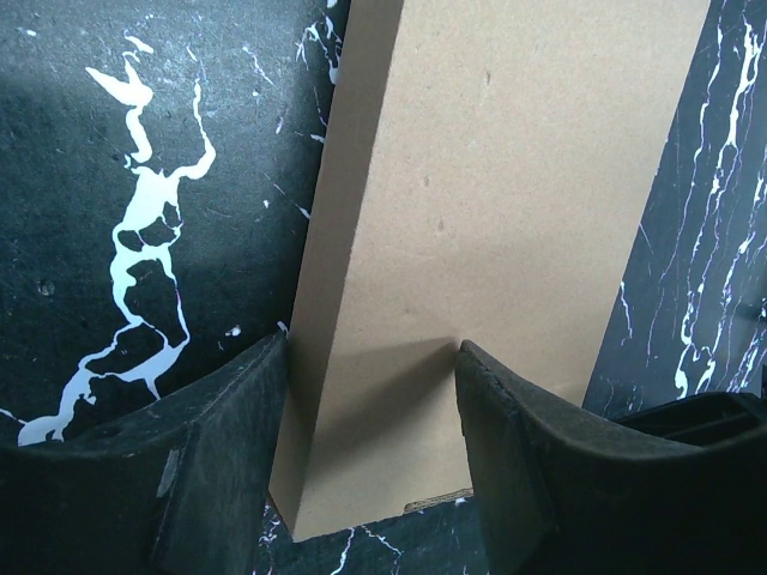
the cardboard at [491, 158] distance (gripper tips) = 6.9 centimetres
